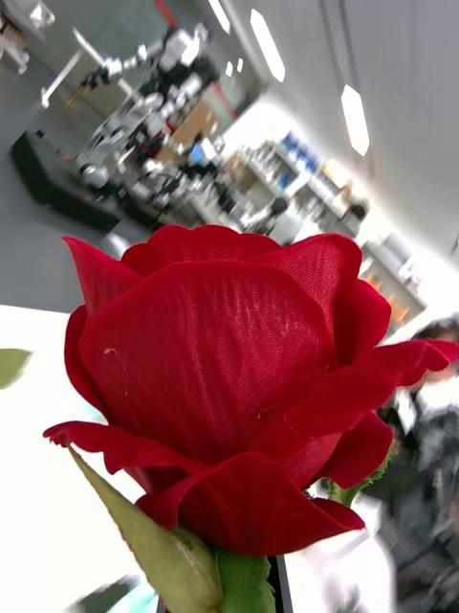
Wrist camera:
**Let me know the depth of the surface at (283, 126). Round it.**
~638 cm.

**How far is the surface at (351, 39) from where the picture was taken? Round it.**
~382 cm.

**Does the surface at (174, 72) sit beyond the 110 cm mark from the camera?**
Yes.

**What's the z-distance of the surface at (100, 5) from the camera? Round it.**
~503 cm.

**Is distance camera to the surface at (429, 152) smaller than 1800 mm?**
No.

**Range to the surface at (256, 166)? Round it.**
~651 cm.

